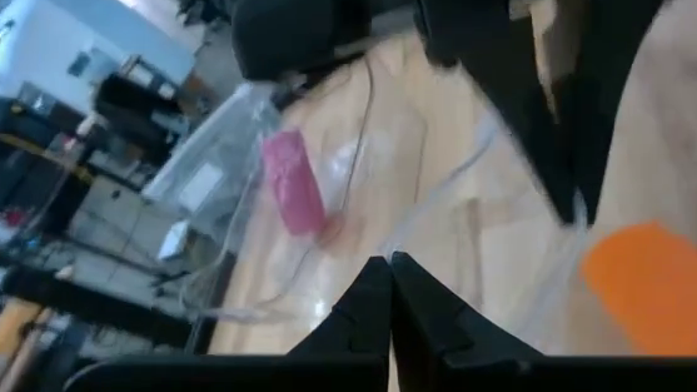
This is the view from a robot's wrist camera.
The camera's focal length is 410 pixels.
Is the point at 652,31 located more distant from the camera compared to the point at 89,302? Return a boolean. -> False
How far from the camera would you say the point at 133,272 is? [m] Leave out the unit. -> 3.18
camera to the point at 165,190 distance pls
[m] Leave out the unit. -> 0.38
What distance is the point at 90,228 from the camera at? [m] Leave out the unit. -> 3.08
